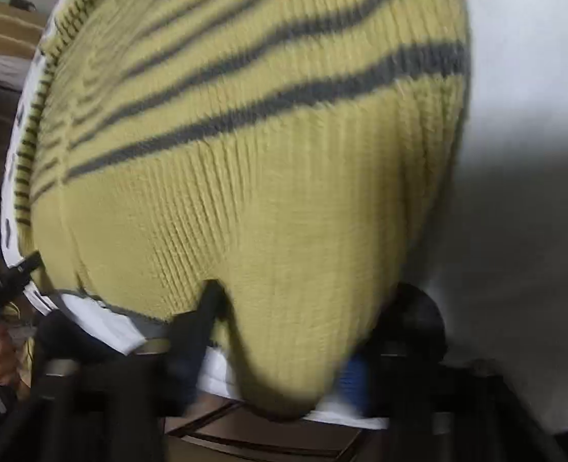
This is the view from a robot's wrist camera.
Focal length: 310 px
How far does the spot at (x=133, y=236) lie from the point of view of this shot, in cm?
I'd say 13.1 cm.
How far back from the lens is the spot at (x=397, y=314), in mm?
It's roughly 73 mm from the lens.
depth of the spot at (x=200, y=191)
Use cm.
Approximately 9.9 cm.
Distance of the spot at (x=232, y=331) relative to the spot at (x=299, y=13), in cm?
They're about 9.5 cm apart.
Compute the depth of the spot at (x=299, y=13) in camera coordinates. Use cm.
It's 7.0 cm away.
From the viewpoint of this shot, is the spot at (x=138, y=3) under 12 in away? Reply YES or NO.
YES.
